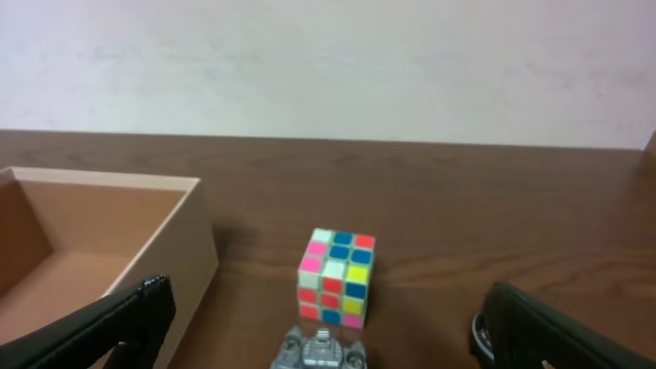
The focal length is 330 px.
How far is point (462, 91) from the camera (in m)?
0.560
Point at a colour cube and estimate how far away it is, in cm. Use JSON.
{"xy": [335, 267], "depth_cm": 26.2}
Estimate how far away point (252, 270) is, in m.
0.334
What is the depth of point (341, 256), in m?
0.272
